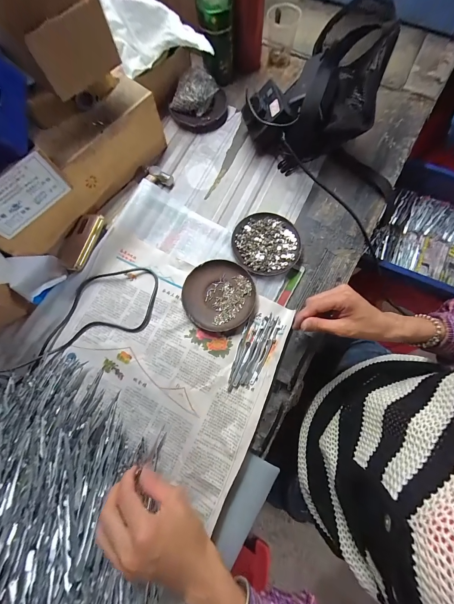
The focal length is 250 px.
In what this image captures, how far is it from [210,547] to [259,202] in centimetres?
48.7

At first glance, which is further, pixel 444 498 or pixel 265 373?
pixel 265 373

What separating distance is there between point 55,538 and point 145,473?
0.149 meters

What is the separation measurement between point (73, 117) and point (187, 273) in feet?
0.965

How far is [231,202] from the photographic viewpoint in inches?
18.19

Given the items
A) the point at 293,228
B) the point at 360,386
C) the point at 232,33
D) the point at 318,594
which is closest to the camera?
the point at 360,386

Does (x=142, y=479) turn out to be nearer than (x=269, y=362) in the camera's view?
Yes

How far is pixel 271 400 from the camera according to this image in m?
0.357

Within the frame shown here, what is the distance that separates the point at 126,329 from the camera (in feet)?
1.330

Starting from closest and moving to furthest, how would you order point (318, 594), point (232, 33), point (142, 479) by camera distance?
point (142, 479) < point (232, 33) < point (318, 594)

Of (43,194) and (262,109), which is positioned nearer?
(43,194)

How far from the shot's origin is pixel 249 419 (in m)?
0.352

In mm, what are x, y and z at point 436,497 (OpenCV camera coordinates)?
(171, 160, 201)

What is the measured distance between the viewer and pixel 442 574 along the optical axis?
17.0cm

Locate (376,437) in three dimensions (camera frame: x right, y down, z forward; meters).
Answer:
(0.188, 0.170, 0.311)

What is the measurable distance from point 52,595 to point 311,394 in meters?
0.478

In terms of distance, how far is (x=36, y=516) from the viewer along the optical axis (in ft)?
1.043

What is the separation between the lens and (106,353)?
0.396 meters

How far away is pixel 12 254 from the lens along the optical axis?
392 millimetres

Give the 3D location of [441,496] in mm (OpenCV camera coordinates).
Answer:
(174, 158, 201)

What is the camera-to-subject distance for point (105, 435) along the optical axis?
1.174 feet

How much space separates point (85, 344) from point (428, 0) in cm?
89.4

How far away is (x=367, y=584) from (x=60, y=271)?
2.068 ft
